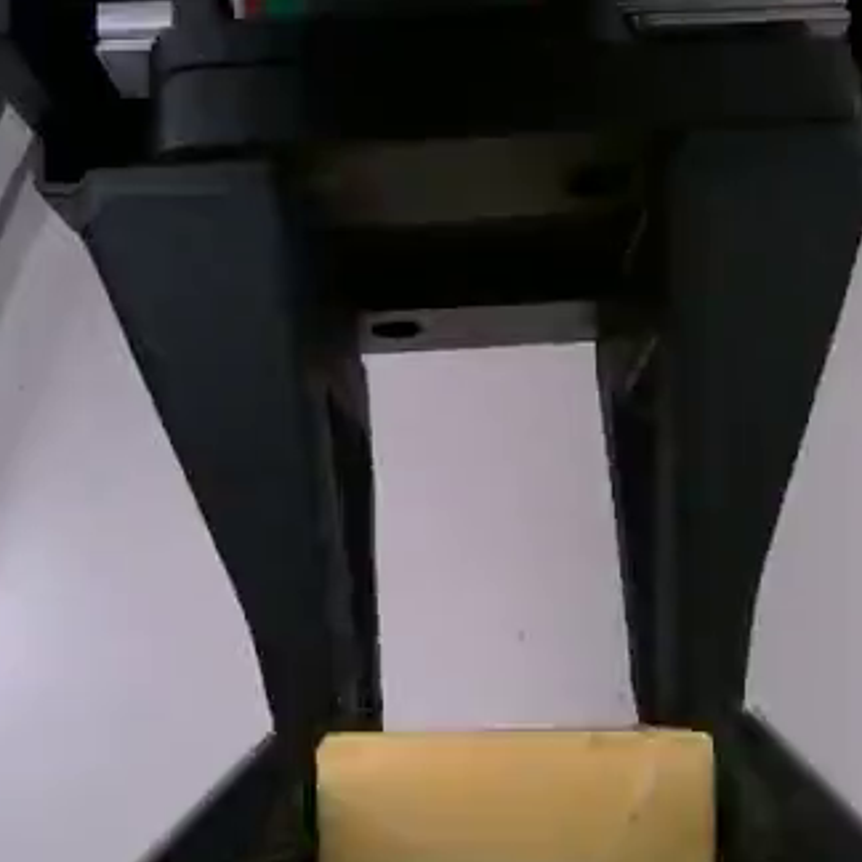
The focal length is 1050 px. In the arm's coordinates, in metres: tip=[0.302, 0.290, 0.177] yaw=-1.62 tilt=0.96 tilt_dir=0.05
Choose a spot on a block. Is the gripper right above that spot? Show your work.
Block: pixel (517, 842)
Spot straight below the gripper: (521, 775)
Gap right in the image ≈ 0.001 m
Gap up in the image ≈ -0.007 m
Image right, in the arm's axes = (cos(yaw), sin(yaw)) = (cos(-1.62), sin(-1.62)) = (-0.049, -0.999)
Image up, in the arm's axes = (-sin(yaw), cos(yaw)) = (0.999, -0.049)
Move = gap right · image right + gap up · image up = 0.001 · (-0.049, -0.999) + (-0.007) · (0.999, -0.049) = (-0.007, -0.001) m
New position = tip + move = (0.302, 0.290) + (-0.007, -0.001) = (0.295, 0.289) m
Length of the move = √((-0.007)² + (-0.001)²) = 0.007 m
Lined up (within 0.02 m)? 0.007 < 0.02, so yes
